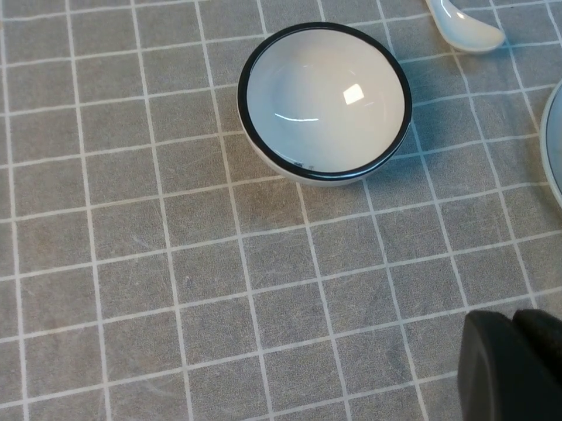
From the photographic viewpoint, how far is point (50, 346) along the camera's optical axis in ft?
1.105

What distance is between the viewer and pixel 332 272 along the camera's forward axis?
36.1 cm

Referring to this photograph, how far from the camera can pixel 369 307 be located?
355 millimetres

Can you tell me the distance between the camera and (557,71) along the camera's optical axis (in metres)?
0.422

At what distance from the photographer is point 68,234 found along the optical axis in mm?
359

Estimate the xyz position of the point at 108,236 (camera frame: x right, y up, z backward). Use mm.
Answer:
(-116, -18, -360)

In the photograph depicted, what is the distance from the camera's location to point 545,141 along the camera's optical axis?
1.248 ft

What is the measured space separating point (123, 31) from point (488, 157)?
11.44 inches

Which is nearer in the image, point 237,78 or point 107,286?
point 107,286

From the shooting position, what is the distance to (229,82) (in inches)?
15.78

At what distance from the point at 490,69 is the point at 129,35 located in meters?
0.281

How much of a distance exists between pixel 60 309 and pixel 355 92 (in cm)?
24.3

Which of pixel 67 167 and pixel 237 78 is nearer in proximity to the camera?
pixel 67 167

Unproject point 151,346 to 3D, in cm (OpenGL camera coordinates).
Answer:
(-8.2, -8.7, -34.0)

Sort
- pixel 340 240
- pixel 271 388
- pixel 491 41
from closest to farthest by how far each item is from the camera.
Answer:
pixel 271 388, pixel 340 240, pixel 491 41

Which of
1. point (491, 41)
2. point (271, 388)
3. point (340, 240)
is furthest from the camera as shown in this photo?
point (491, 41)

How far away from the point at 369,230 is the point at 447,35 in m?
0.171

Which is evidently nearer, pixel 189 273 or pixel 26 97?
pixel 189 273

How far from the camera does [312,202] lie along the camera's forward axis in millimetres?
376

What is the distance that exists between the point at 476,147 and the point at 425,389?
181mm

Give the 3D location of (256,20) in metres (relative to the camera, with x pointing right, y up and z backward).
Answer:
(-0.019, 0.149, -0.418)

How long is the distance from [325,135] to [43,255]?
203 mm

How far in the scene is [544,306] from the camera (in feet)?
1.188
